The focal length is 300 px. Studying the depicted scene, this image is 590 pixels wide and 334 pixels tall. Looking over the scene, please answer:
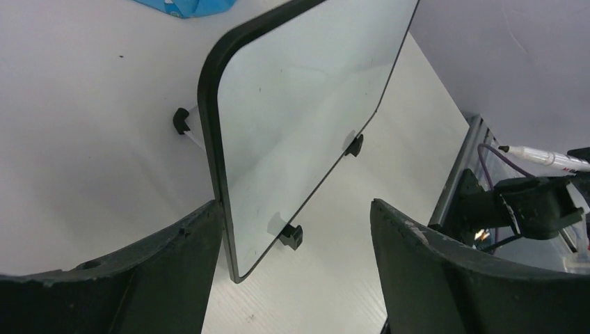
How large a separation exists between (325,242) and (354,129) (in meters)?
0.133

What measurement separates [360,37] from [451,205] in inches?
15.78

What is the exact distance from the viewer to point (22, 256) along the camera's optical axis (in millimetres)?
195

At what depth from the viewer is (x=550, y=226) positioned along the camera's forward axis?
1.340 ft

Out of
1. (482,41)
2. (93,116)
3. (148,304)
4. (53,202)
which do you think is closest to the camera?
(148,304)

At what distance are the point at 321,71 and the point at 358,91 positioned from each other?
105 millimetres

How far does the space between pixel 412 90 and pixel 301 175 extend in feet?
1.331

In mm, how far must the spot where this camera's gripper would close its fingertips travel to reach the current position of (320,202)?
206

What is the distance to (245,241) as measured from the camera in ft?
0.674

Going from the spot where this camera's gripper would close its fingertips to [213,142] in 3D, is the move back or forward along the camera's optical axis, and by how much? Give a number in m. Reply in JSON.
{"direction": "back", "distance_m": 0.033}

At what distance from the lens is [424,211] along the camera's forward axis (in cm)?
47.2

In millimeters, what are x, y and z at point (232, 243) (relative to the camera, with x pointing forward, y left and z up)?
(186, 42, -47)

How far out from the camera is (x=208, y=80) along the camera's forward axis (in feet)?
0.323

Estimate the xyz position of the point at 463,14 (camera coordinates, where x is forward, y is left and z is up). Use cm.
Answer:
(61.6, -33.8, 31.8)

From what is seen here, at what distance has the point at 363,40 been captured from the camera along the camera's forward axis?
214 millimetres

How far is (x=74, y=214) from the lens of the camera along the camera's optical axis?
216mm

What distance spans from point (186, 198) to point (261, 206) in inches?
3.92

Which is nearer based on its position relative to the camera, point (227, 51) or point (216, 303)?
point (227, 51)

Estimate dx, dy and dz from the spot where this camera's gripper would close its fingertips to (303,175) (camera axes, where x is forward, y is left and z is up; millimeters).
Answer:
(104, -5, 12)

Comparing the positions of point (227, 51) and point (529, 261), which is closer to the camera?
point (227, 51)

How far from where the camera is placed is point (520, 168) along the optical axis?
69.7 centimetres

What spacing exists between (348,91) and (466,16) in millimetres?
542

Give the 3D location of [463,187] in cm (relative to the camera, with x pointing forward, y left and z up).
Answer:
(54.4, -29.6, -3.5)

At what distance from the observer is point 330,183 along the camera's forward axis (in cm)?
37.1

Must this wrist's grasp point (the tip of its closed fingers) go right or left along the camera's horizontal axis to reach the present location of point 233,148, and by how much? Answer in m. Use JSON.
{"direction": "left", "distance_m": 0.027}

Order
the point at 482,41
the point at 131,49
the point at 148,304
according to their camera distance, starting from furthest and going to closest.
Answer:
the point at 482,41
the point at 131,49
the point at 148,304
